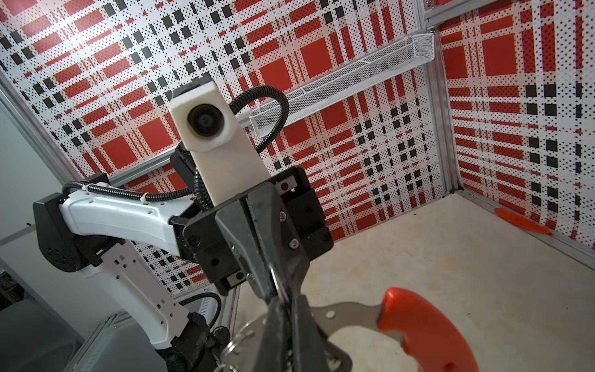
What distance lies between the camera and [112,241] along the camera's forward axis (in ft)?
1.224

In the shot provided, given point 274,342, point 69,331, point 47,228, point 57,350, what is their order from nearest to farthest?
point 274,342
point 47,228
point 69,331
point 57,350

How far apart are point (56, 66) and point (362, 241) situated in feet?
3.004

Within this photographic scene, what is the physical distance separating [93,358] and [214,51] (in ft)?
3.081

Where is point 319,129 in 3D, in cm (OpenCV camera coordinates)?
(6.2, -15.5, 67.7)

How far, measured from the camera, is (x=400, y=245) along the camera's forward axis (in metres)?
0.626

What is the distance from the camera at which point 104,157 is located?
25.10 inches

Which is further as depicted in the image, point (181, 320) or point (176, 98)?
point (181, 320)

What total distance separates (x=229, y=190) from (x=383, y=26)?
25.37 inches

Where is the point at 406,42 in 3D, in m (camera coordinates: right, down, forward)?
(0.277, -0.346, 0.602)

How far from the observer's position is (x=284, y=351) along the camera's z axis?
0.225ft

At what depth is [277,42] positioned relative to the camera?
0.591m

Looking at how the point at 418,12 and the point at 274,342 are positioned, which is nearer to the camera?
the point at 274,342

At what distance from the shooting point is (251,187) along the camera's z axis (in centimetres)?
17.6

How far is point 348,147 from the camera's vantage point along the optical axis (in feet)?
2.315

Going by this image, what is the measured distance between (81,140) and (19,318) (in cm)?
89.3

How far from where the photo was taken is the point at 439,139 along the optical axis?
0.714 m
